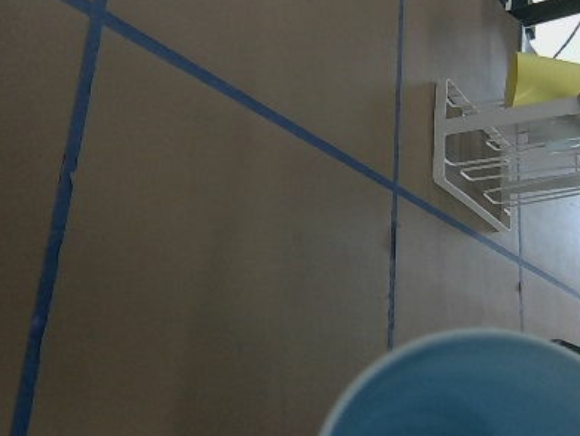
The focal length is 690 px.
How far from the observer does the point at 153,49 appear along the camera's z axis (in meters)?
0.448

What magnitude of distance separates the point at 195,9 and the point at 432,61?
422 mm

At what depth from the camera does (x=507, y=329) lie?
38.00 inches

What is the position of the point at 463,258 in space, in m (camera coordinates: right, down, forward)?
(0.212, 0.049, 0.857)

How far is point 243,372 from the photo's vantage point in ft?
1.635

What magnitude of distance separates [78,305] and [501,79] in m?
0.833

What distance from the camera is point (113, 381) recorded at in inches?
15.86

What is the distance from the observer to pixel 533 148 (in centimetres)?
87.6

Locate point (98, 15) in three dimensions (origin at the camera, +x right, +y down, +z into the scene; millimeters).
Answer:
(-116, -123, 412)

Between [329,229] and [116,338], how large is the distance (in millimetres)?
250

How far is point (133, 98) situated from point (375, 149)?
32.0 cm

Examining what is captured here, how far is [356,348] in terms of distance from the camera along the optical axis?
2.065 ft

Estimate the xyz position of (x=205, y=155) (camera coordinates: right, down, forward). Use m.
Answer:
(-0.059, -0.044, 0.483)

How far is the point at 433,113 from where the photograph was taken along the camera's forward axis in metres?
0.820

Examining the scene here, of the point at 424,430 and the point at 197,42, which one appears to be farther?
the point at 197,42

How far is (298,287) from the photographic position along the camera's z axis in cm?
56.2

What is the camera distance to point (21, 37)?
368mm

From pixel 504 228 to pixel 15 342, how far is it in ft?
2.492

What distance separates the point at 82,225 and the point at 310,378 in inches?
9.92

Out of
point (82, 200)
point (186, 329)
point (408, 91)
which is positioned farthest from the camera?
point (408, 91)

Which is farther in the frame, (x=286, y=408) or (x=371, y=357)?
(x=371, y=357)

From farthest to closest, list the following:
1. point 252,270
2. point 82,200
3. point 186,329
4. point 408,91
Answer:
point 408,91, point 252,270, point 186,329, point 82,200

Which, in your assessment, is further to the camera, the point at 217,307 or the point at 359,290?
the point at 359,290
